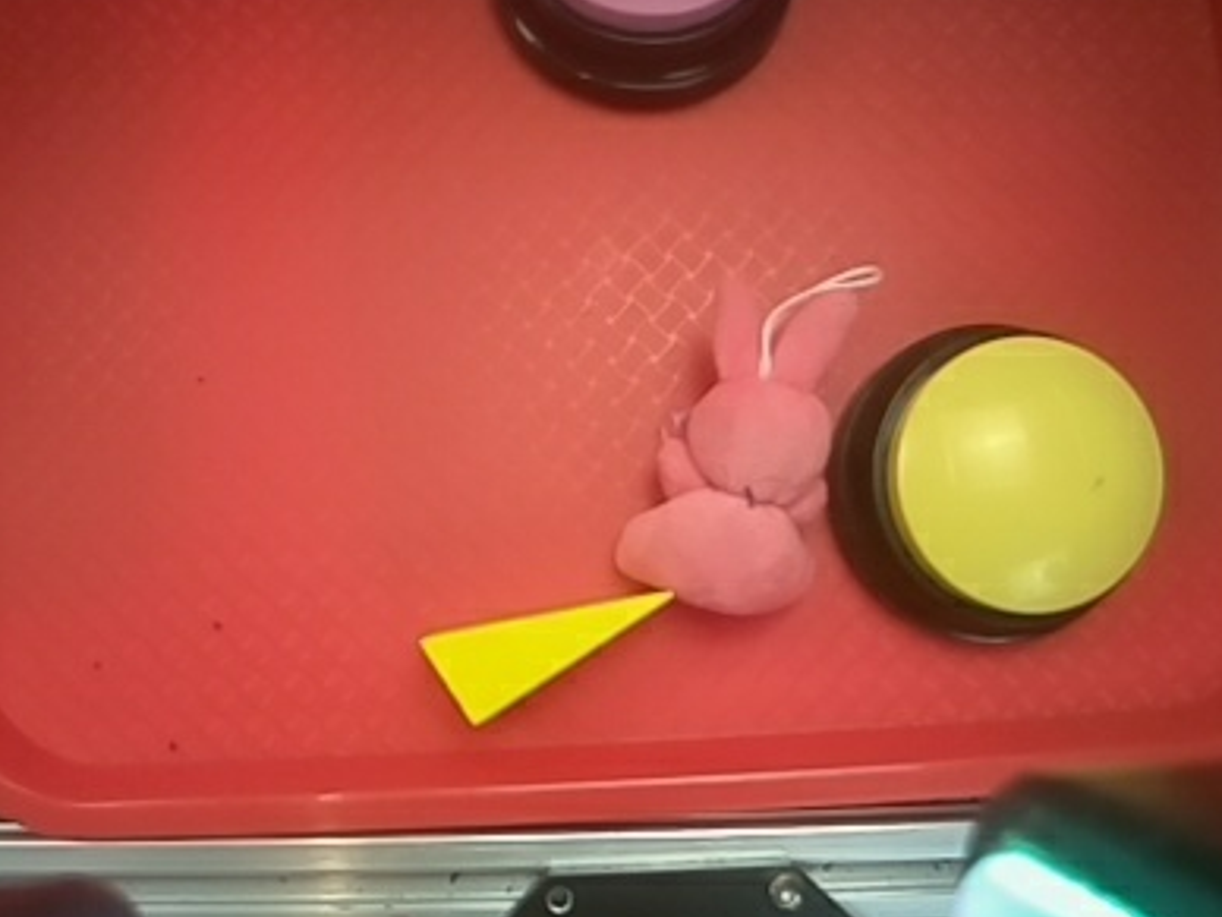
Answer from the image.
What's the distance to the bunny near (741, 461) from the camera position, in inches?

10.1

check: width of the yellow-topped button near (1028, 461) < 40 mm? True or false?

false

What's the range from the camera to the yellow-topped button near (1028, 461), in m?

0.253

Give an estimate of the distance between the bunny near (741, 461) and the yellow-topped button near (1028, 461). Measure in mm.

70

